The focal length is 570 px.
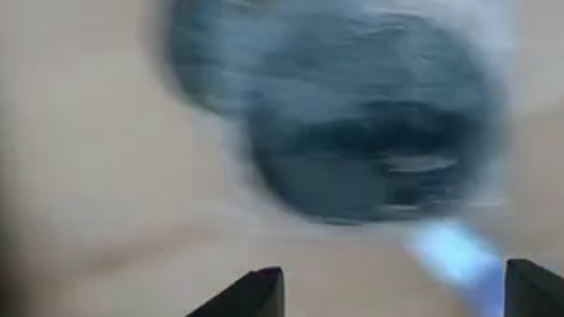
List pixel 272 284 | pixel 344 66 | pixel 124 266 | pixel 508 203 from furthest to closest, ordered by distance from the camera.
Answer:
pixel 124 266 → pixel 344 66 → pixel 508 203 → pixel 272 284

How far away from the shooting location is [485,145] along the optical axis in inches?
7.89

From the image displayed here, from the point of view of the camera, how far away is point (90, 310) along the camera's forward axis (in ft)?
0.83

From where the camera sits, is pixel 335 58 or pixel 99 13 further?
pixel 99 13

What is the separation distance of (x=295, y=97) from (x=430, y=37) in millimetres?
57

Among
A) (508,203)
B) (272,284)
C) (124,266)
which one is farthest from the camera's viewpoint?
(124,266)

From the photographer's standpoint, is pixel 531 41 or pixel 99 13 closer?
pixel 531 41

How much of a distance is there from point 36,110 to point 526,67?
0.21 meters

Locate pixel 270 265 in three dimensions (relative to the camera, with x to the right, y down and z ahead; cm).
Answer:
(-0.4, 4.3, 22.8)

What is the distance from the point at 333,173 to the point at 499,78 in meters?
0.07

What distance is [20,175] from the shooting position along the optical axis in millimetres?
272

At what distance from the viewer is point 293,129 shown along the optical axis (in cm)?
22.7

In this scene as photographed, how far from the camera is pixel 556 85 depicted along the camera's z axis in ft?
0.65

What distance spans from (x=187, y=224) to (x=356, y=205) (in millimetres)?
73

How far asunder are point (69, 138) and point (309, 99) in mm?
113

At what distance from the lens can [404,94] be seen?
213mm

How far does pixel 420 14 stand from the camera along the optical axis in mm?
215

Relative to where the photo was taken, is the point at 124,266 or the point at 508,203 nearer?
the point at 508,203

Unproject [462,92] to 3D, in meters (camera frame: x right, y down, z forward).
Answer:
(0.067, -0.024, 0.205)

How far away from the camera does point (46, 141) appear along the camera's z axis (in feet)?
0.88

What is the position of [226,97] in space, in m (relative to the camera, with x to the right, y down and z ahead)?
(-0.022, -0.025, 0.240)

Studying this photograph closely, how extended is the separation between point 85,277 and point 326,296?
0.11 meters

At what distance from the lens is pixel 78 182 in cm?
26.2
